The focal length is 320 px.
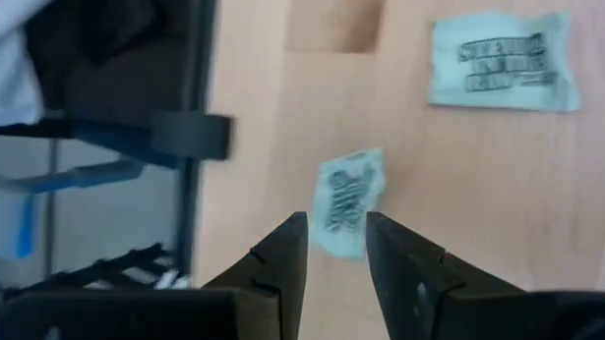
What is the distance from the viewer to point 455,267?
0.217 ft

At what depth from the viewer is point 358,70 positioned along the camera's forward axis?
0.467 feet

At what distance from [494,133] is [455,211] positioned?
0.034 meters

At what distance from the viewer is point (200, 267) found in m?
0.193

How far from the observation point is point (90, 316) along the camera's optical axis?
3.6 cm

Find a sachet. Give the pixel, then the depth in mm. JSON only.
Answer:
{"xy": [347, 203], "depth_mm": 148}

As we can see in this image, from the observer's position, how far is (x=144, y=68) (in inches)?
7.97

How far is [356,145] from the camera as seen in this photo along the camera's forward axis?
14.5 cm

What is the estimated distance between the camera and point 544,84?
0.366 feet

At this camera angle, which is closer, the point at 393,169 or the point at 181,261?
the point at 393,169

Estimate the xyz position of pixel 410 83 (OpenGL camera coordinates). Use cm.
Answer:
(4.5, 3.7, -13.3)

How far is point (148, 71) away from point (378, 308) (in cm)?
19.1

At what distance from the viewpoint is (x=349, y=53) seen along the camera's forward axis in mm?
143

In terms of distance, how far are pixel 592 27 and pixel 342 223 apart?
117 mm

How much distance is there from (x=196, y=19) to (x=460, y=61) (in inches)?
5.52

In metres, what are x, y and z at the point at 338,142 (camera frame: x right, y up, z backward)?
(0.017, 0.013, -0.149)

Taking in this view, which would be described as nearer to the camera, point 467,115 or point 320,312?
point 467,115

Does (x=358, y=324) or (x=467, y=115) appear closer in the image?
(x=467, y=115)
